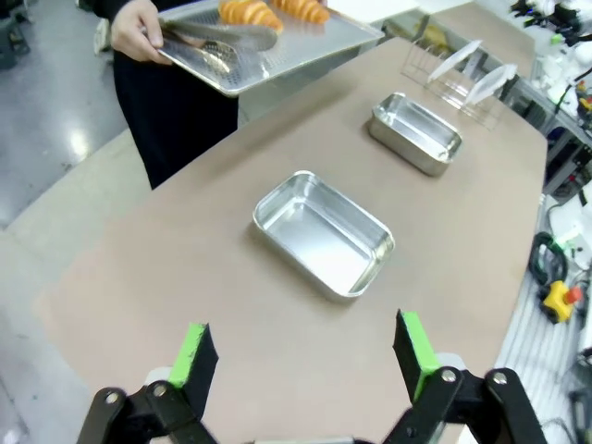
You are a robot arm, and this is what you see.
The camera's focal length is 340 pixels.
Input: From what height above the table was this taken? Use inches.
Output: 17.0 inches
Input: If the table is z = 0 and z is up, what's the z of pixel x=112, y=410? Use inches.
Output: 13.0 inches
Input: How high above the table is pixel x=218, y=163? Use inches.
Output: 0.0 inches
